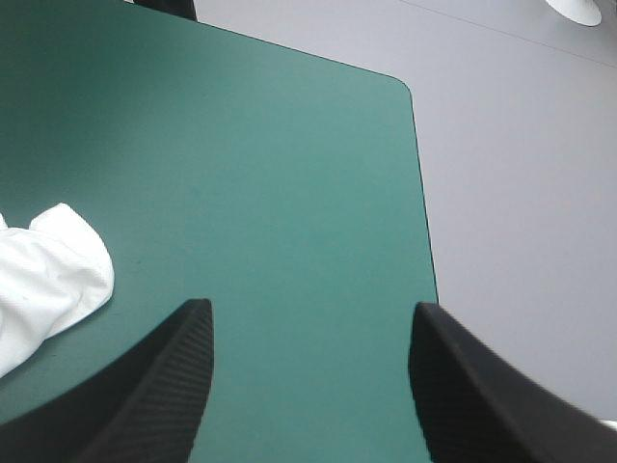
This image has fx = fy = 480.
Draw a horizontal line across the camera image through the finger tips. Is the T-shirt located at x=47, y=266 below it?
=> no
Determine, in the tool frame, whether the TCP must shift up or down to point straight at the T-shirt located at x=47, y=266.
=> down
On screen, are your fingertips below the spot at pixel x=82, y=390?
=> no
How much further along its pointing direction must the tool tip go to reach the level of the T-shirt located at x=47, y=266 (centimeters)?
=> 27.7 cm
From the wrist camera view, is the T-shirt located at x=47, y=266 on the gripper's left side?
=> yes
